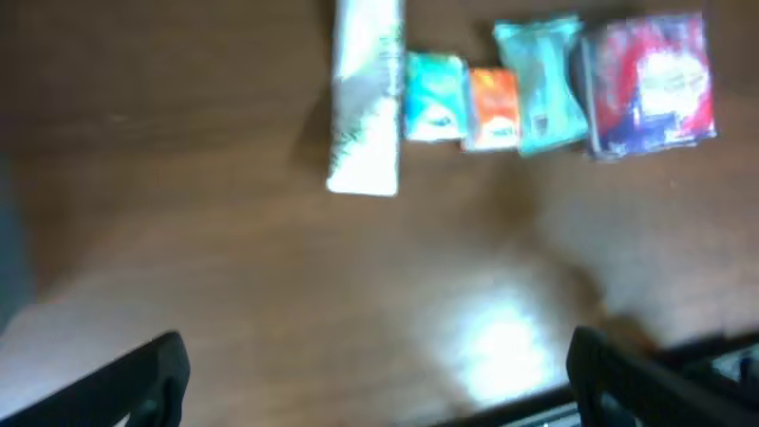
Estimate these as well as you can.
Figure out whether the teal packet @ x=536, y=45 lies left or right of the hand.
right
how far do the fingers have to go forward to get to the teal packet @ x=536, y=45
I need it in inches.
approximately 12.8 inches
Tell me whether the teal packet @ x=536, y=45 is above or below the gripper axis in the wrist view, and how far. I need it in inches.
up: 2.2 inches
